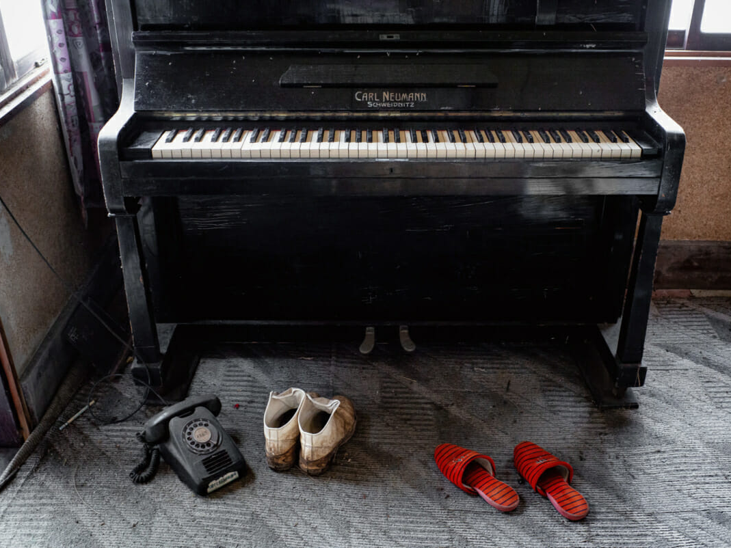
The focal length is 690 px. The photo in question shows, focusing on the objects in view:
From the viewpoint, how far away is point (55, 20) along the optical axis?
2153 millimetres

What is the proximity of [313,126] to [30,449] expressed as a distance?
1.27m

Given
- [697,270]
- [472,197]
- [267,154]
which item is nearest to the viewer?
[267,154]

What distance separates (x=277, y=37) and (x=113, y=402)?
1.27 m

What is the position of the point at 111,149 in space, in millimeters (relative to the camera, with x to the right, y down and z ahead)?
(-653, -319, 1786)

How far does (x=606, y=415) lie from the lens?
220cm

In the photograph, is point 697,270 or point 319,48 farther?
point 697,270

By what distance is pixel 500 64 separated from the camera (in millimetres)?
1917

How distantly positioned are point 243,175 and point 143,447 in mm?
872

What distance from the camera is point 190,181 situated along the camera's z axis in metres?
1.84

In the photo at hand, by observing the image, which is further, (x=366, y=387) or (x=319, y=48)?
(x=366, y=387)

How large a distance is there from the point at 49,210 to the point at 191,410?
0.85 meters

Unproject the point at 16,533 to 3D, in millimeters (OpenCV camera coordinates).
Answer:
(-908, 674, 1806)

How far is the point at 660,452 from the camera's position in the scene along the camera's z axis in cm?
204

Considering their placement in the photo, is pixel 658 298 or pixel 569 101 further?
pixel 658 298

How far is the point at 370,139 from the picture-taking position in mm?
1872

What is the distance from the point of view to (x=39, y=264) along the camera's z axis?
7.35 ft

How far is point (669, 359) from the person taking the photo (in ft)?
8.02

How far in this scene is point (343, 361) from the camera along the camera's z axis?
244 cm

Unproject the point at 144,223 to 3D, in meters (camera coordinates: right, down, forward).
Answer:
(-0.71, -0.16, 2.24)

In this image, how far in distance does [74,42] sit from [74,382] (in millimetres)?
1108

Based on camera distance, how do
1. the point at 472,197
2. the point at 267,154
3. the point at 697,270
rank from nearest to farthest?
the point at 267,154 < the point at 472,197 < the point at 697,270

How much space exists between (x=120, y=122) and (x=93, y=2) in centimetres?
56
